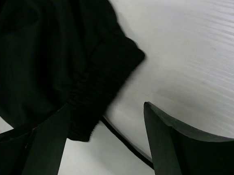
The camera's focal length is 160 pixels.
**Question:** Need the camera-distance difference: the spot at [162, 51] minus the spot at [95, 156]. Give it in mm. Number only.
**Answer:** -55

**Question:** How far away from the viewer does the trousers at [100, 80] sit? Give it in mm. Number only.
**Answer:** 177

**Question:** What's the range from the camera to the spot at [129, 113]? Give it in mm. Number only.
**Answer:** 176

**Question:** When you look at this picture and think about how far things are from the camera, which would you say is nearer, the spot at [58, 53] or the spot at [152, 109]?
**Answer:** spot at [152, 109]

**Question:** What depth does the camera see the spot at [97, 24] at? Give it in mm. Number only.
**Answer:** 181

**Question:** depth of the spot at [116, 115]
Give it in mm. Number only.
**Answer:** 184

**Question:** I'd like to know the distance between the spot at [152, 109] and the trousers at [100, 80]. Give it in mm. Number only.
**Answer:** 75

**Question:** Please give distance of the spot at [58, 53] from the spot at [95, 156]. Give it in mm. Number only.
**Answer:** 140

